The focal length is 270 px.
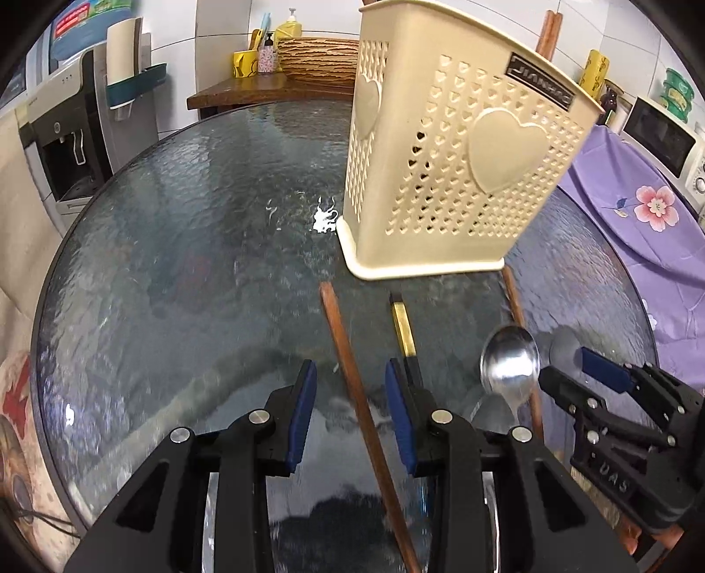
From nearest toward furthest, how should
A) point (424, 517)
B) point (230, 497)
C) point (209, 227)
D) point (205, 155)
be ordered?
point (230, 497)
point (424, 517)
point (209, 227)
point (205, 155)

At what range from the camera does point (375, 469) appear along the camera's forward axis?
0.108 metres

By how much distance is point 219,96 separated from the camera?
48.8 cm

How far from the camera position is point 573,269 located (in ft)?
0.765

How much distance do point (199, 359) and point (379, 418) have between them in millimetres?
99

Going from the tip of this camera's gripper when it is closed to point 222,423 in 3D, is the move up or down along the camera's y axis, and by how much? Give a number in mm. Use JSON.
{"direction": "down", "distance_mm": 26}

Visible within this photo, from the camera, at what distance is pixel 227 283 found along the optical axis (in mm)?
157

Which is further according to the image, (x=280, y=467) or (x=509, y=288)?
(x=509, y=288)

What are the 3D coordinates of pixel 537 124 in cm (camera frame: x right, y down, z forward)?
(9.3, -8.6, 9.0)

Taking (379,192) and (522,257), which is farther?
(522,257)

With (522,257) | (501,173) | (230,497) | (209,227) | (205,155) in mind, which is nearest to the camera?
(230,497)

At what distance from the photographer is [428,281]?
0.181 m

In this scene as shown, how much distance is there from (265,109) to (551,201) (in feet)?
1.712

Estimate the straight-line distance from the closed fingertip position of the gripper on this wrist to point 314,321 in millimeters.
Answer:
35

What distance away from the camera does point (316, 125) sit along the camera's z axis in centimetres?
34.0

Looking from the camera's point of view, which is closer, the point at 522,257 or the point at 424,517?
the point at 424,517

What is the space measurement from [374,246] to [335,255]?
3.8 cm

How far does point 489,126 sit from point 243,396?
0.173 m

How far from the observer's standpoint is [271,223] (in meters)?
0.195

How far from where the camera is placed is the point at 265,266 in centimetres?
16.9

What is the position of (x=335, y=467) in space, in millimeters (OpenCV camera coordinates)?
(-7, 78, 106)

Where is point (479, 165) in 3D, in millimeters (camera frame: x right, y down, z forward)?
(63, -65, 112)

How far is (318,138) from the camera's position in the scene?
1.010 ft

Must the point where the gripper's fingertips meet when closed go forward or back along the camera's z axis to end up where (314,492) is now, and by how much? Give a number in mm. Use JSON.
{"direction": "back", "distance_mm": 33}

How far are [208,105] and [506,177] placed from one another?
2.424 ft

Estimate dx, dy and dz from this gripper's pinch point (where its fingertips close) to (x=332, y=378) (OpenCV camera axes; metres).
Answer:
(-0.010, 0.007, 0.002)

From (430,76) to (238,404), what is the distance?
16.5 cm
